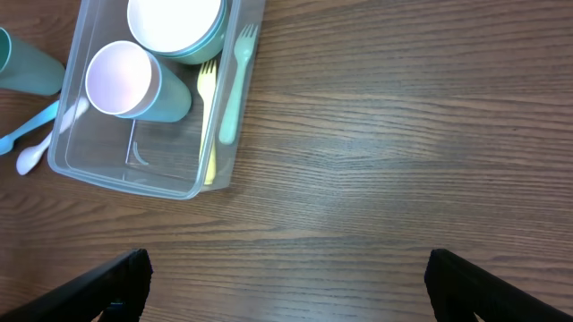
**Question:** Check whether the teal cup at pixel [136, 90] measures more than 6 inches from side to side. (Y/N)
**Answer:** N

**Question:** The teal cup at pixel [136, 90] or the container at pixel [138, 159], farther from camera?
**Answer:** I'd go with the container.

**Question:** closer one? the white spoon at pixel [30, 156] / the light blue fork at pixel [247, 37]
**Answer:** It looks like the light blue fork is nearer.

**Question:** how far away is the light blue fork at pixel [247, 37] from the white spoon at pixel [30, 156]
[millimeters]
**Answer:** About 385 millimeters, straight-line.

